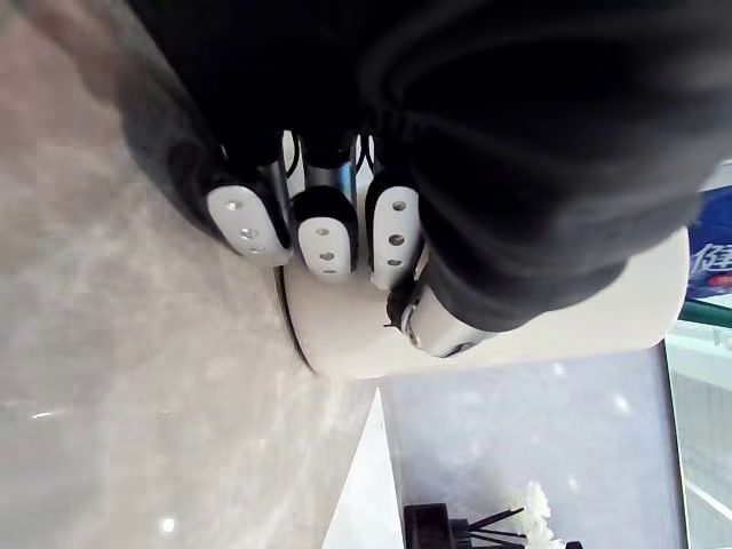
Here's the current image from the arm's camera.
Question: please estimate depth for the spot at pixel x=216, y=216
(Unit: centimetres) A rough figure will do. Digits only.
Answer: 9

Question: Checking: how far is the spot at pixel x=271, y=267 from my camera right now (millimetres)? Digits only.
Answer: 116

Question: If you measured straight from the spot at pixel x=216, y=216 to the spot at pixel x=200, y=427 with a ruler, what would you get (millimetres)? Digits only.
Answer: 51

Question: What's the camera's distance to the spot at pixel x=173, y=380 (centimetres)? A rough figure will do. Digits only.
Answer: 7

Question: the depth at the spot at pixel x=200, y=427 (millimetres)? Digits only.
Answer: 77

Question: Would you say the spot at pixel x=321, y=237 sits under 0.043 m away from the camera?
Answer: no

